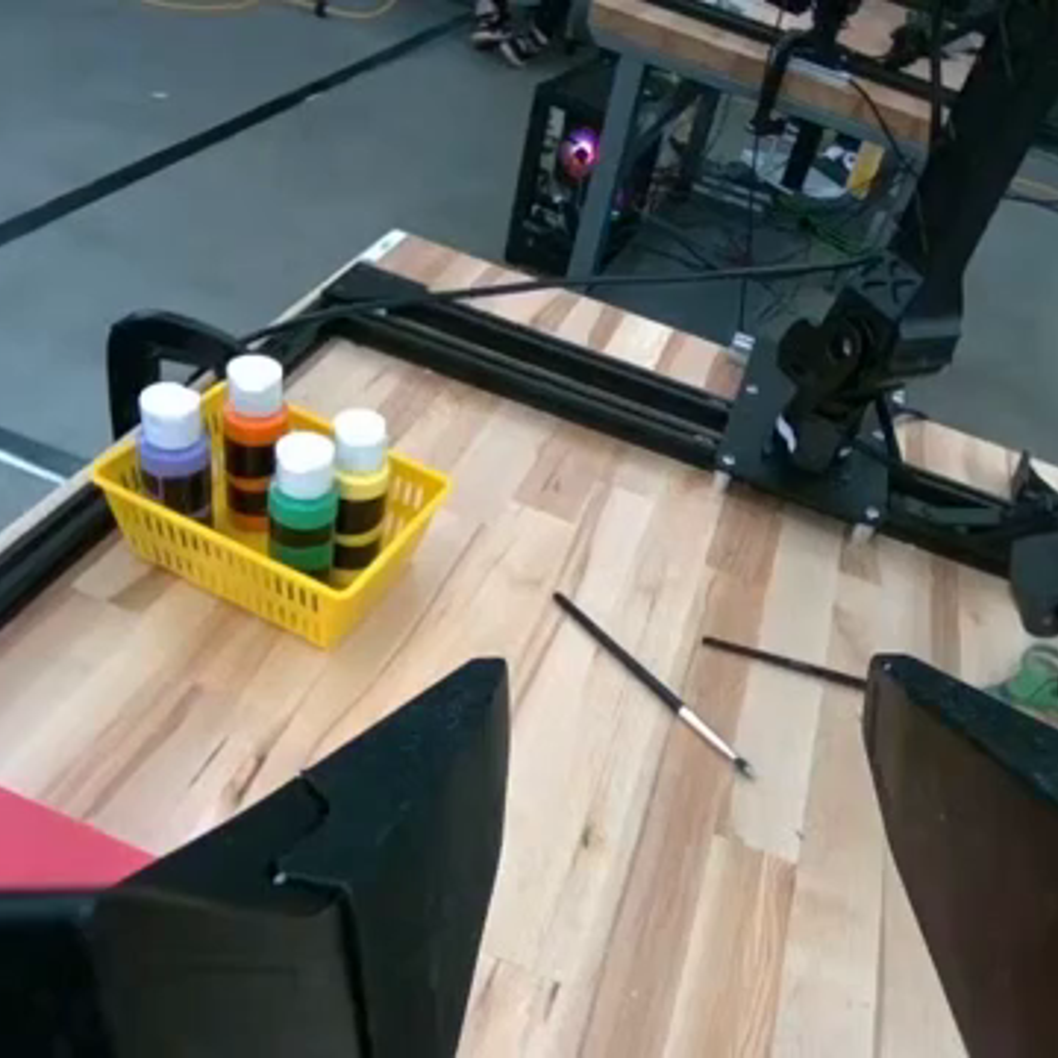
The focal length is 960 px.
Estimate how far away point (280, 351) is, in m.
0.667
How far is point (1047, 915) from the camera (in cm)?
7.2
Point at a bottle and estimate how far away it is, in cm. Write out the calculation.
Pixel: (171, 451)
Endpoints: (174, 383), (174, 509)
Span in the image = 509 - 383 = 126 px
Real span ≈ 6.4 cm
Depth = focal length × real span / span in the image = 960 × 6.4 / 126 = 48.8 cm
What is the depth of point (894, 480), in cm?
71.3
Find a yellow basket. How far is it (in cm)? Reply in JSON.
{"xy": [221, 559], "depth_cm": 47.5}
